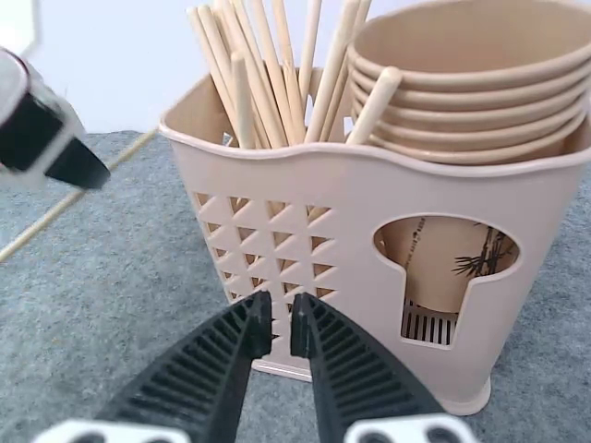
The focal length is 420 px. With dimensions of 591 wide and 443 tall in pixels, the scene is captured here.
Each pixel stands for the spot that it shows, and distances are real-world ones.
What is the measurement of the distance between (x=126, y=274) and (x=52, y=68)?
30.3 centimetres

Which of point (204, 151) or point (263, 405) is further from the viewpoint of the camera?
point (263, 405)

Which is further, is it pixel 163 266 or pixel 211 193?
pixel 163 266

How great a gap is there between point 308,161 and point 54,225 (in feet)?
1.089

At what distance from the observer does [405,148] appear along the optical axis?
131 millimetres

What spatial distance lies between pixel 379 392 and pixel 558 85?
0.090 meters

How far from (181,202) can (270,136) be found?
21.4cm

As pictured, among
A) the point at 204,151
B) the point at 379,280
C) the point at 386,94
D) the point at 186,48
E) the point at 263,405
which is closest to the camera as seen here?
the point at 386,94

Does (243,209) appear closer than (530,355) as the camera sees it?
Yes

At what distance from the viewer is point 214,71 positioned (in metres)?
0.186

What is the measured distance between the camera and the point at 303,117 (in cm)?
20.4

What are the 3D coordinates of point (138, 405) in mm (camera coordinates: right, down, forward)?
(-32, 36, 81)

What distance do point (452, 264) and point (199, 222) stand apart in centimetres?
10.7

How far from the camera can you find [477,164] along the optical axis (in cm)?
12.6

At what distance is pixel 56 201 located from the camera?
1.336ft

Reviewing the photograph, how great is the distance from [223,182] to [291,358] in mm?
131

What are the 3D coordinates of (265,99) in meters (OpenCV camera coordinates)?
(-0.018, -0.057, 0.194)

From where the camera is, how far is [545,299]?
0.272 metres

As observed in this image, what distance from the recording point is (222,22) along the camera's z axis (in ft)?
0.590

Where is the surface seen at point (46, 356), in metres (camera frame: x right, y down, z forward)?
(-0.168, 0.088, 0.273)

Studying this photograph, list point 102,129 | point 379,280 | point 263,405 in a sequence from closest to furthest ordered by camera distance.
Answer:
1. point 379,280
2. point 263,405
3. point 102,129

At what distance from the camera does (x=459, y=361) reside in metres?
0.200

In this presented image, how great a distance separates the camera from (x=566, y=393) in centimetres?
22.5
